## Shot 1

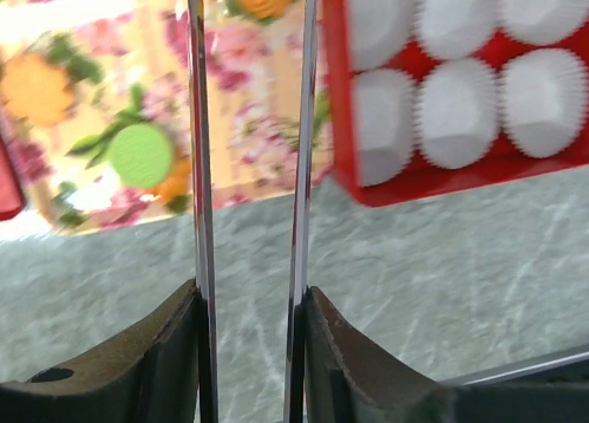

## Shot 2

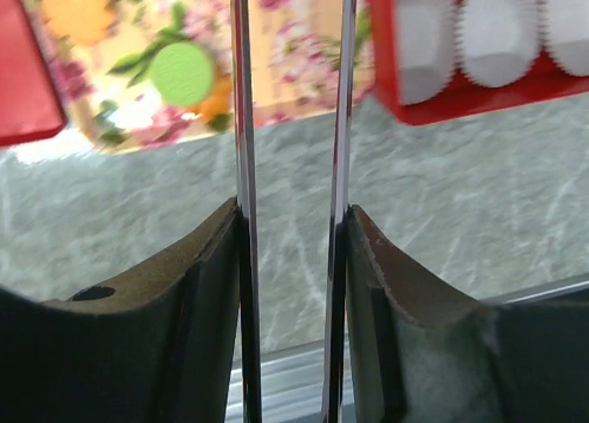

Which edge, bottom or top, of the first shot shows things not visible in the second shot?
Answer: top
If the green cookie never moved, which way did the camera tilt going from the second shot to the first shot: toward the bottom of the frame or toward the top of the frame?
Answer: toward the top of the frame
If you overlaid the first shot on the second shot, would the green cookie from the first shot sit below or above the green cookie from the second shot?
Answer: below
